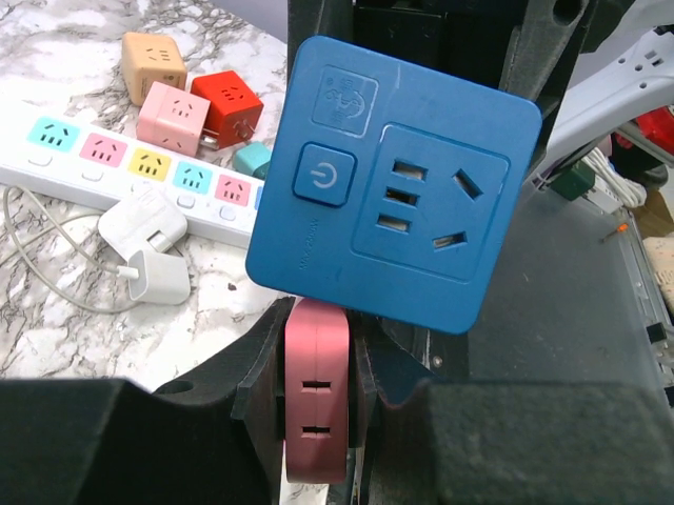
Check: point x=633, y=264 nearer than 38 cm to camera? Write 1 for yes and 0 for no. 0
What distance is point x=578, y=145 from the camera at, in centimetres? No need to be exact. Roughly 43 cm
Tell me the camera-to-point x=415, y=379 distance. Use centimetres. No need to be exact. Roughly 8 cm
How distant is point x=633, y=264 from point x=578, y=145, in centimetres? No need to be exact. Roughly 52 cm
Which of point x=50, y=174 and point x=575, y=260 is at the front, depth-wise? Point x=50, y=174
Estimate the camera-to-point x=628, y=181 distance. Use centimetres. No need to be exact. Roughly 86 cm
